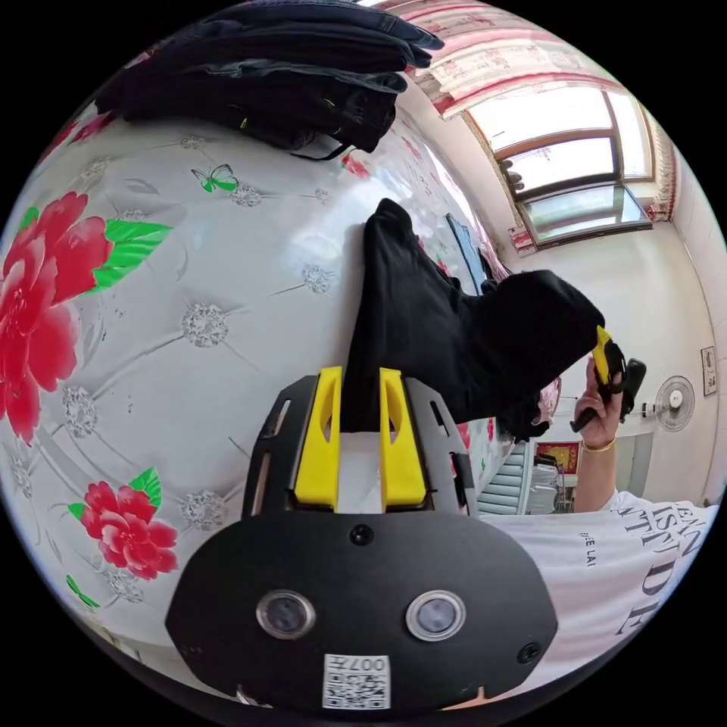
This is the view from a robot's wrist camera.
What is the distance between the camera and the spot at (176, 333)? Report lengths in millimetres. 125
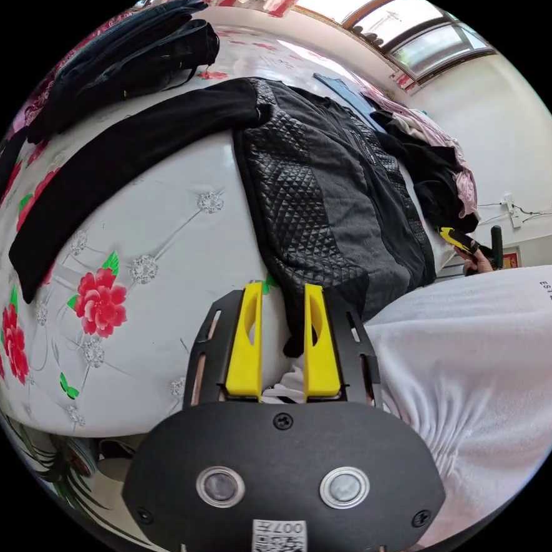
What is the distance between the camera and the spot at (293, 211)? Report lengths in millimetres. 265
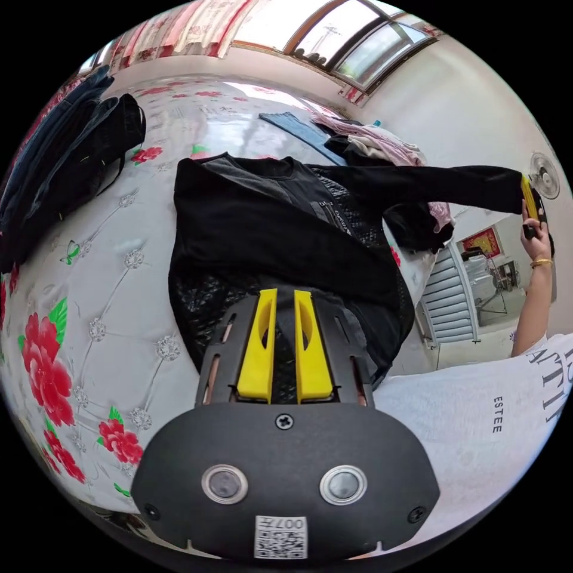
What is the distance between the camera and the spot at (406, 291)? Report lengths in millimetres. 463
